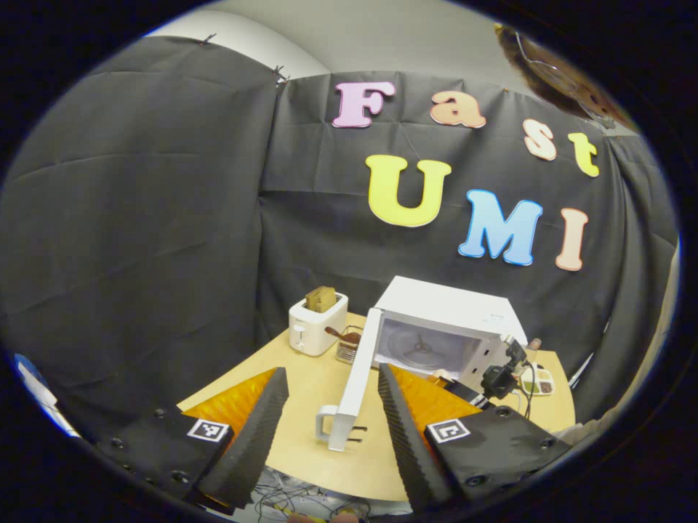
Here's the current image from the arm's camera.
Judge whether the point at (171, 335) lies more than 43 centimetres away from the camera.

Yes.

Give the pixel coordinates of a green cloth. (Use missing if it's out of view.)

missing

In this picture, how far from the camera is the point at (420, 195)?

~89 centimetres.

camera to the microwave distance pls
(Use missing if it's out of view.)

~61 centimetres.

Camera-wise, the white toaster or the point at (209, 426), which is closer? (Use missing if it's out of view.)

The point at (209, 426).

